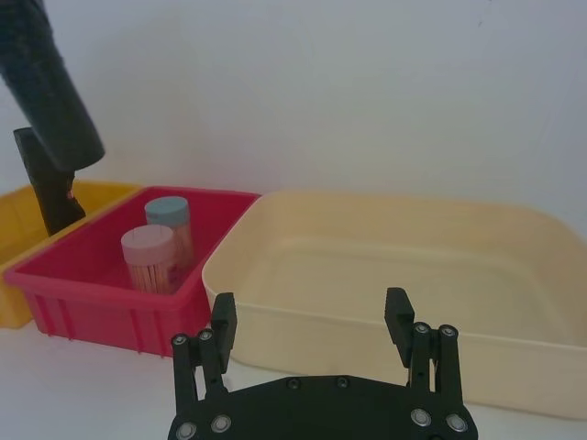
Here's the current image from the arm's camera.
**What is the depth value of the spot at pixel (288,186)?**
around 523mm

**Say the depth of the spot at pixel (184,423).**
around 102mm

**Give me the direct distance from the spot at pixel (184,423) to the spot at pixel (171,194).**
around 429mm

